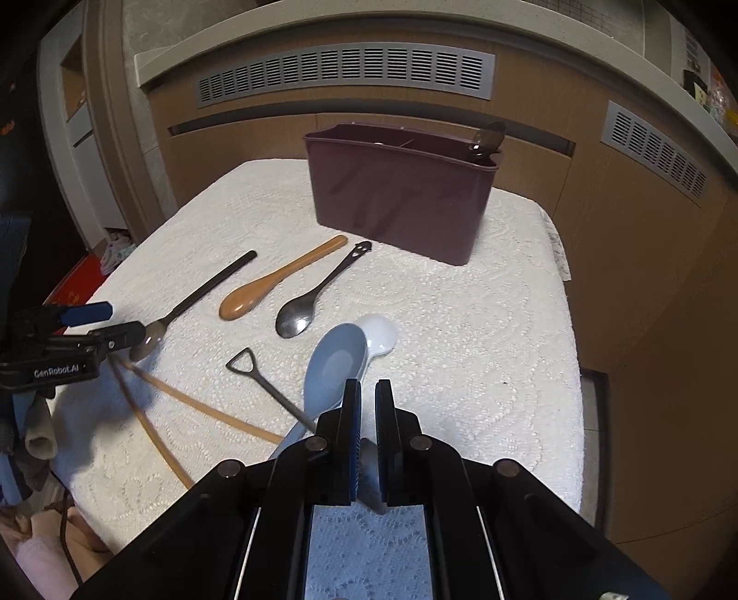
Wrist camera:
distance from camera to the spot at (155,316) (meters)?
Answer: Roughly 0.224 m from the viewpoint.
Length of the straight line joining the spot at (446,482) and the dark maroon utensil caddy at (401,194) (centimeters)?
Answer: Roughly 23.2 cm in a straight line.
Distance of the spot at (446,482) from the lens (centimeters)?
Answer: 6.0 cm.
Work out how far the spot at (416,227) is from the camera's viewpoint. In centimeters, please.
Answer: Its depth is about 25.6 cm.
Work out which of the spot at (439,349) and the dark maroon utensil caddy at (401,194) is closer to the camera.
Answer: Should be the spot at (439,349).
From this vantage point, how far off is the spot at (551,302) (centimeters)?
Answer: Approximately 23.6 cm.
